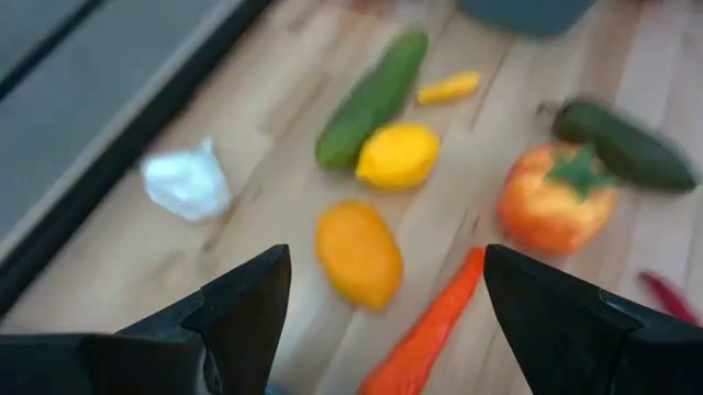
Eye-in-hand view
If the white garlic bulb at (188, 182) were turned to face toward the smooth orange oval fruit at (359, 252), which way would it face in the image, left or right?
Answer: right
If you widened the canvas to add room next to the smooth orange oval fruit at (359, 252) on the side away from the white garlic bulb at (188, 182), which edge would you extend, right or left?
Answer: right
